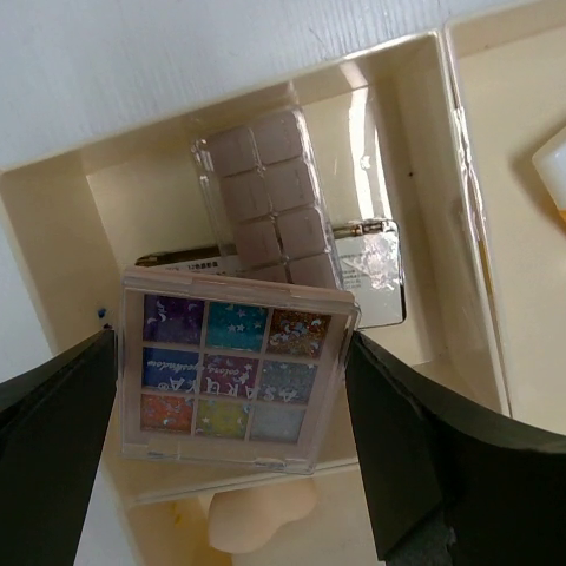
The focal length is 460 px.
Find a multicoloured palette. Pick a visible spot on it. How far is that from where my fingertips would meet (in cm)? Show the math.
Where the fingertips would meet: pixel (233, 341), depth ≈ 14.9 cm
Multicoloured palette: pixel (235, 377), depth ≈ 14.3 cm
Ahead = object depth − fingertip depth = 14.3 − 14.9 = -0.6 cm
Right of the fingertips ≈ 0.1 cm
Down from the fingertips ≈ 1.1 cm
Straight-line distance = √(ahead² + right² + down²) = √((-0.6)² + 0.1² + 1.1²) = 1.3 cm
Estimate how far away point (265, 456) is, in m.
0.156
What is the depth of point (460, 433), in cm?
7.1
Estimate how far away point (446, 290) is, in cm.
21.1
